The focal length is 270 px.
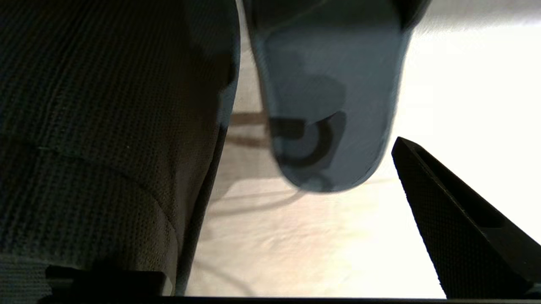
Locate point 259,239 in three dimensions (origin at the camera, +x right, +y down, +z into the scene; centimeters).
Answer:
(-1.1, 7.8, 24.4)

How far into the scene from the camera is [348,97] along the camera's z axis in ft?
0.552

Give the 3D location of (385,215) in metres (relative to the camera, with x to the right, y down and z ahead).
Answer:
(0.104, 0.058, 0.246)

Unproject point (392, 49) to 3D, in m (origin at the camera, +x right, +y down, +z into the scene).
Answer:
(0.070, -0.059, 0.155)

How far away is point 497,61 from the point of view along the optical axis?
0.172 metres

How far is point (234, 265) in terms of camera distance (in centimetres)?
26.1

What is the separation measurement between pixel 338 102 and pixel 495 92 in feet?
0.373

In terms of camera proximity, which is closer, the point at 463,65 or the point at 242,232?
the point at 463,65

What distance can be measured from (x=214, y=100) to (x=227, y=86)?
0.011 meters

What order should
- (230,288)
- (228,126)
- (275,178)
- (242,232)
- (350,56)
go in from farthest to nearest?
1. (230,288)
2. (242,232)
3. (275,178)
4. (228,126)
5. (350,56)

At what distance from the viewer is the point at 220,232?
9.12 inches

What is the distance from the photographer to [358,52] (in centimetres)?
15.4

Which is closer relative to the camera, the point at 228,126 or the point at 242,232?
the point at 228,126

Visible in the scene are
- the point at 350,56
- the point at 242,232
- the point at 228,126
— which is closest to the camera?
the point at 350,56

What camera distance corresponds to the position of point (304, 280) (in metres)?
0.291

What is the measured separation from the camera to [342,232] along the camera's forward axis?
0.829 ft

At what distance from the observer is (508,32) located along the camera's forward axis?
16.2cm

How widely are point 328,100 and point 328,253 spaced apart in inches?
6.58

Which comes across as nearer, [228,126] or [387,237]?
[228,126]

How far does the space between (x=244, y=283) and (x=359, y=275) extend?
0.127 meters

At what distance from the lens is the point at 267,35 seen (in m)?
0.147

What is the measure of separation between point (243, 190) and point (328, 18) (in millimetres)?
130

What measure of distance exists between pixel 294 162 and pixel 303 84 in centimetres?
5.6
